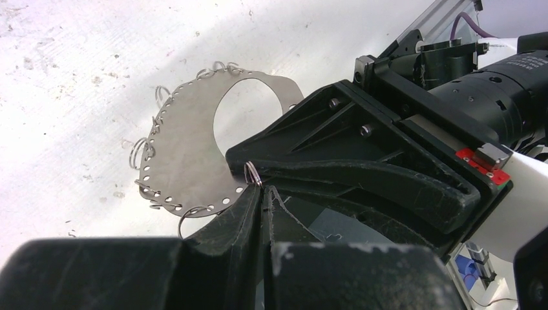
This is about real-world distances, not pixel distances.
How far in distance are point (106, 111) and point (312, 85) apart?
0.911 feet

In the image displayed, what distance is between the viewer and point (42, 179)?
28.2 centimetres

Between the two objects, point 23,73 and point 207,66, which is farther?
point 207,66

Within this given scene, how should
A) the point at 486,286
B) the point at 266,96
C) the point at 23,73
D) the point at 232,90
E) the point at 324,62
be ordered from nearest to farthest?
the point at 23,73
the point at 232,90
the point at 266,96
the point at 324,62
the point at 486,286

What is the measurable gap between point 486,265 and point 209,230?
0.966 meters

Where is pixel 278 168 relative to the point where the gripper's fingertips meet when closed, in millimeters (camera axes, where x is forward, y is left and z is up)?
(1, -9, 11)

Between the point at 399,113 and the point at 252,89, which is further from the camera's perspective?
the point at 252,89

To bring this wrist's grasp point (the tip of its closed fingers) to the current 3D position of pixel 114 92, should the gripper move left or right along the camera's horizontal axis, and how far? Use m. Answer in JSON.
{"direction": "left", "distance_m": 0.167}

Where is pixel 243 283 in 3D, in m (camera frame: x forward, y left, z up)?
(0.077, 0.008, -0.035)

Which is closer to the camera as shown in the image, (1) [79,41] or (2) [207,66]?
(1) [79,41]

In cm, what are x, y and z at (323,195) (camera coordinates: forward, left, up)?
(15.4, -2.8, -2.0)

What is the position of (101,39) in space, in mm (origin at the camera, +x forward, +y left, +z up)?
(289, 178, 125)

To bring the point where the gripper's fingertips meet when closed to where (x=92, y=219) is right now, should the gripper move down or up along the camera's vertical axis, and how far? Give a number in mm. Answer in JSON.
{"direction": "down", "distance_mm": 52}

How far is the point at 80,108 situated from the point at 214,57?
0.523 ft

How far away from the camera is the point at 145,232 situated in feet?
1.117

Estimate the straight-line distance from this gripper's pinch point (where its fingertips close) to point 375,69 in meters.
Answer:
0.090

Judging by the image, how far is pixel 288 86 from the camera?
1.321ft

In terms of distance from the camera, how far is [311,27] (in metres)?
0.408

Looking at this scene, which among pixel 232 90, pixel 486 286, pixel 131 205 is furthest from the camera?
pixel 486 286

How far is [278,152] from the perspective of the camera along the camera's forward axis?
155mm

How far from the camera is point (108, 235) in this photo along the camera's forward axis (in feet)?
1.054

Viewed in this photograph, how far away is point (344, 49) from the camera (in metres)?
0.445

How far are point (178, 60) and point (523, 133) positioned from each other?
32.1 centimetres

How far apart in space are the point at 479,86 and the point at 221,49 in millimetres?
284

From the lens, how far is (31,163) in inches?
10.88

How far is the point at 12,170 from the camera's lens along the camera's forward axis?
270 mm

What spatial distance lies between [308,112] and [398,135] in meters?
0.056
